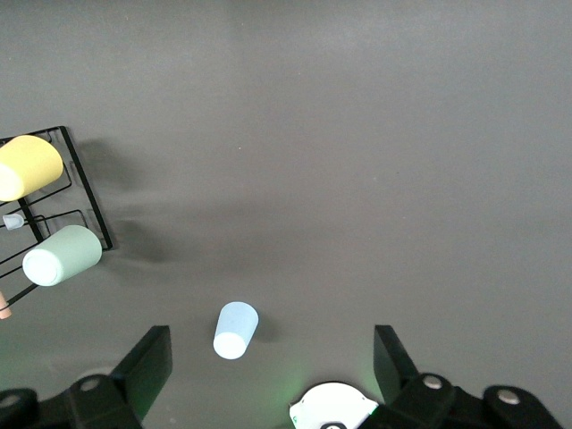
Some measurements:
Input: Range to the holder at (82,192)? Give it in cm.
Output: Depth: 61 centimeters.
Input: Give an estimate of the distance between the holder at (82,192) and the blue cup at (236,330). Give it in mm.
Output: The distance is about 363 millimeters.
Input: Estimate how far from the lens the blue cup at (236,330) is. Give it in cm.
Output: The blue cup at (236,330) sits about 59 centimeters away.
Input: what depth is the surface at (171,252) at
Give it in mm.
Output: I'd estimate 637 millimeters.
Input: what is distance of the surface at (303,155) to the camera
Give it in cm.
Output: Around 56 centimeters.
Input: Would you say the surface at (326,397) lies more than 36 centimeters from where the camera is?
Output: Yes
